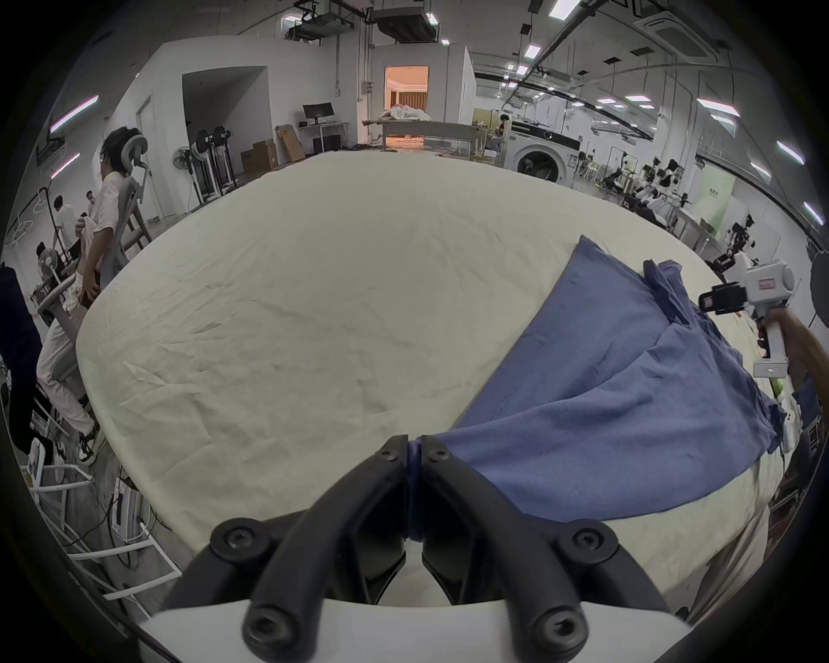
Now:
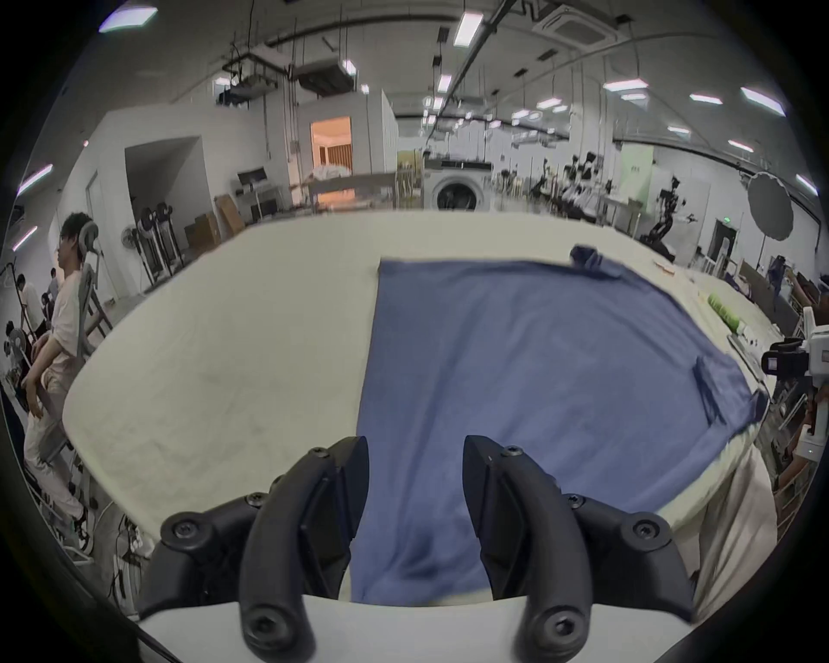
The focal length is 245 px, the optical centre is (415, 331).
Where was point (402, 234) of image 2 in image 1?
[504, 190]
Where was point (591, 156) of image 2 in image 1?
[673, 164]
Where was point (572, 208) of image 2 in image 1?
[644, 209]
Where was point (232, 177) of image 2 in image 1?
[297, 108]
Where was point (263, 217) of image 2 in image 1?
[325, 151]
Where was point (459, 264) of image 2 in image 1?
[580, 240]
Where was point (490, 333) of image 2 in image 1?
[624, 328]
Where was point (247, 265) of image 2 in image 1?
[324, 187]
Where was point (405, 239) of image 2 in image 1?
[509, 196]
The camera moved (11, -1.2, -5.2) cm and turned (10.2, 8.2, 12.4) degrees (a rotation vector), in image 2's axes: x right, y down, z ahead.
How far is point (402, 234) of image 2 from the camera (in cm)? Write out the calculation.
Match in image 1: (504, 190)
Lens distortion: too large to triangulate
Estimated depth ≈ 66.0 cm
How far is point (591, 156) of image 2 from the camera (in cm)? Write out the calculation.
Match in image 1: (673, 164)
Lens distortion: too large to triangulate
Estimated depth ≈ 311.3 cm
